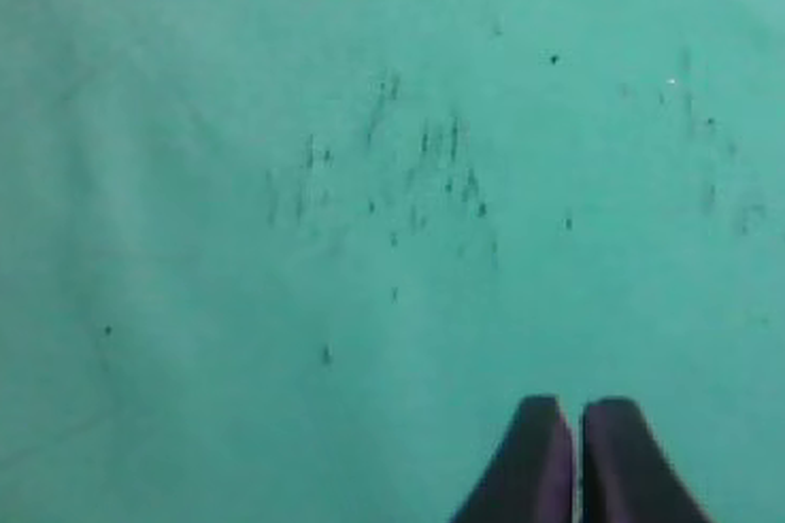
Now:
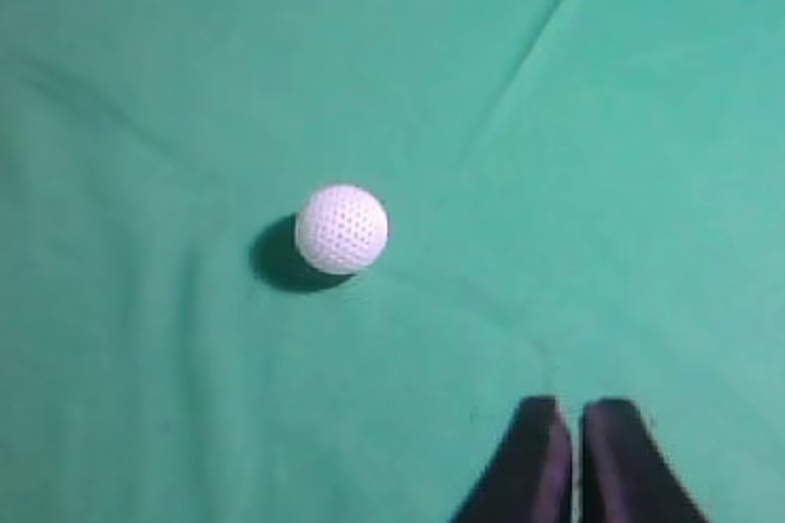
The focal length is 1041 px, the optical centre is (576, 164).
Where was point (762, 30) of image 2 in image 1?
out of view
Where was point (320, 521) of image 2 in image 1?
[39, 78]
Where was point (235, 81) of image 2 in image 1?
out of view
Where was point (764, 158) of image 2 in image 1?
out of view
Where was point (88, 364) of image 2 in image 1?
out of view
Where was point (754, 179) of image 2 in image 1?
out of view
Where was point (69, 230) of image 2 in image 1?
out of view
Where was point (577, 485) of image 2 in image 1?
on the gripper
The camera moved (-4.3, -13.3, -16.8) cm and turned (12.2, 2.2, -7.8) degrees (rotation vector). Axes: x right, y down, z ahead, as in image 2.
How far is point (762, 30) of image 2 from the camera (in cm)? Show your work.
Same point in image 1: out of view, so can't triangulate
Estimated depth ~ 57.2 cm
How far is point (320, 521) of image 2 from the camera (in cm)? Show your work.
Same point in image 1: (39, 78)
Lens distortion: small
Corrected for the turn = (39, 78) rotated by (-12.2, -2.2, 7.8) degrees = (-9, 224)
Disparity in x = -9 - 320 = -329 px
Pixels from centre = -9 - 576 = -585 px
Depth = (focal length * move right - pixels from centre * move ahead) / disparity = (1041 * (-4.3) - (-585) * (-16.8)) / (-329) = (-4476.3 - 9828) / (-329) = -14304.3 / (-329) = 43.5 cm
